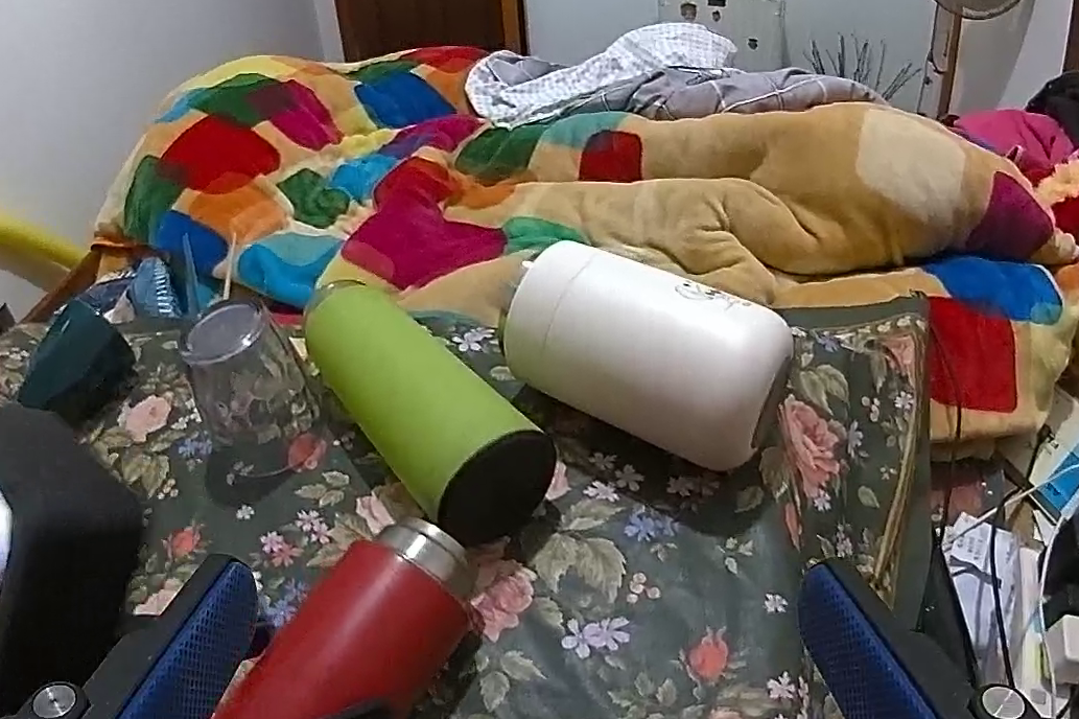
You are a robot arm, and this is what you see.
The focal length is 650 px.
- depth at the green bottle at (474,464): 11 in.
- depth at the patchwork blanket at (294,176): 32 in.
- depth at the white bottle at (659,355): 11 in.
